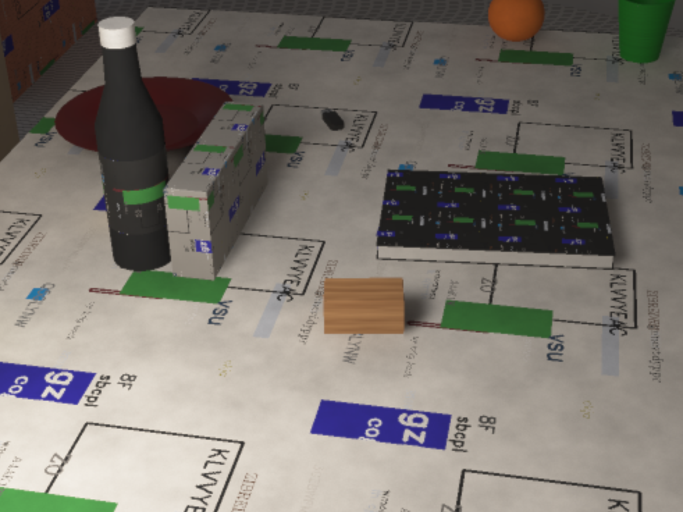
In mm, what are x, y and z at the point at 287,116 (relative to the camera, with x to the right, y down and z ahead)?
(-63, -163, 1348)

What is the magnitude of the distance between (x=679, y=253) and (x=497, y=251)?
0.572 ft

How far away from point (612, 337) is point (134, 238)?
1.421 feet

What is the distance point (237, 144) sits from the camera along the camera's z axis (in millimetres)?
1086

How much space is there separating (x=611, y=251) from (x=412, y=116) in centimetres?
36.3

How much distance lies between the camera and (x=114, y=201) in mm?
1039

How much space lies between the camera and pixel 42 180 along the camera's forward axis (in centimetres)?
122.6

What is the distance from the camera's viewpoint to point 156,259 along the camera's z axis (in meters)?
1.072

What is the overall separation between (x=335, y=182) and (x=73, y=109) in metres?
0.341

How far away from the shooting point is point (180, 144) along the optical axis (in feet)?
4.160

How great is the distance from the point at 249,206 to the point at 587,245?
1.086ft

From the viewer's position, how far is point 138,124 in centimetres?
100.0

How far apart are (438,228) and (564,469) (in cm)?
32.1

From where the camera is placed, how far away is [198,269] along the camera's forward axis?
1055mm

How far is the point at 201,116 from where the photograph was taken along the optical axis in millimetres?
1338

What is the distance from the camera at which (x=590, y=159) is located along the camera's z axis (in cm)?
124.5

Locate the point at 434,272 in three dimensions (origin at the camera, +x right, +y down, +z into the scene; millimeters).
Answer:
(86, 15, 1065)

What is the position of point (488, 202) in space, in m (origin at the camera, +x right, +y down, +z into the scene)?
(0.145, -0.053, 1.139)
